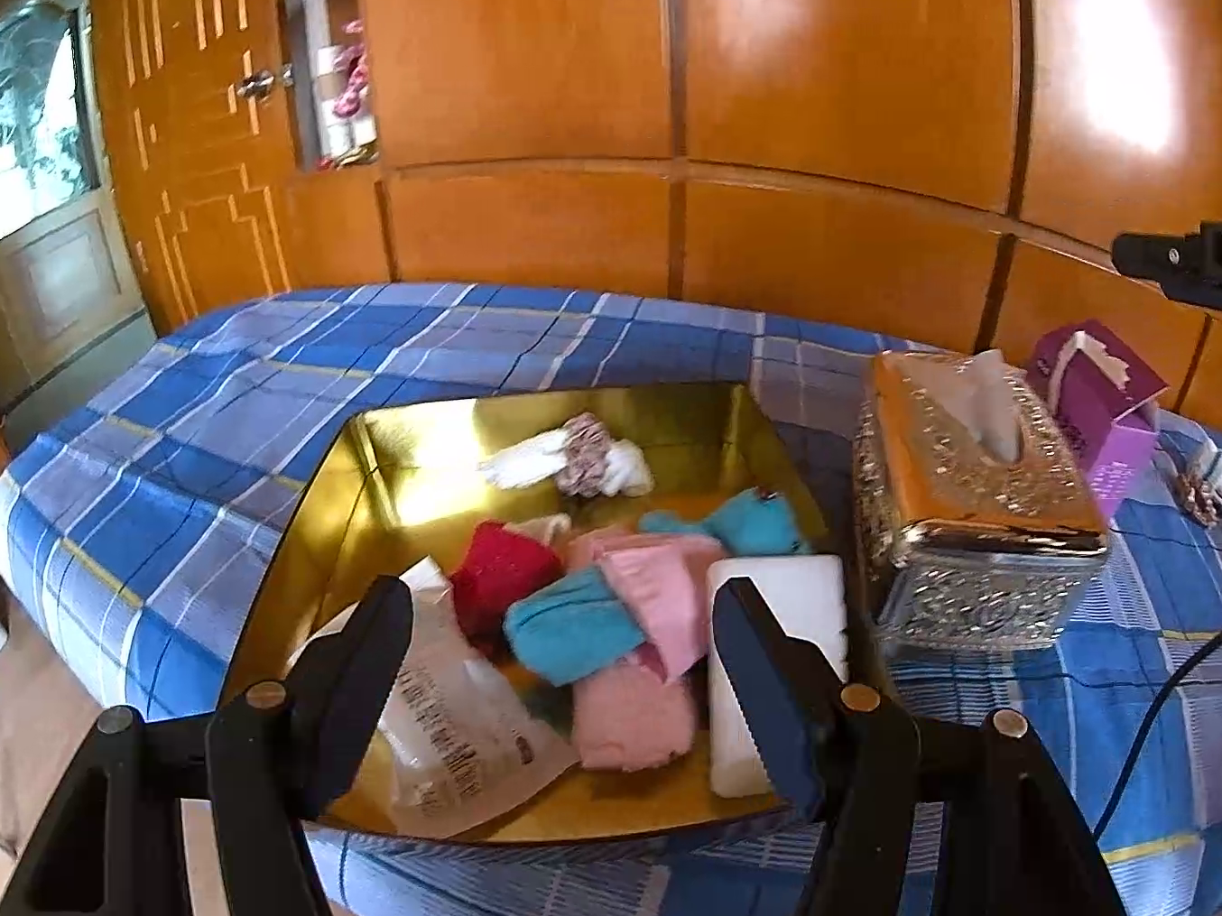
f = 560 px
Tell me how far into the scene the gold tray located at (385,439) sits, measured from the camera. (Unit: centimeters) That's 37.8 cm.
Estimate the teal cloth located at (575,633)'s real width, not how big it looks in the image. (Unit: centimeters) The teal cloth located at (575,633): about 4.8 cm.
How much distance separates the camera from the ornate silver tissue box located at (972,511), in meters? Approximately 0.182 m.
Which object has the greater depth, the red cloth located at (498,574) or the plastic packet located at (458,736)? The more distant is the red cloth.
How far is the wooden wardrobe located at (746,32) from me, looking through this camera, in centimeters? Looks like 41.8 cm.
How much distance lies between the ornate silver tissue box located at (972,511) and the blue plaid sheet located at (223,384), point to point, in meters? 0.647 m or so.
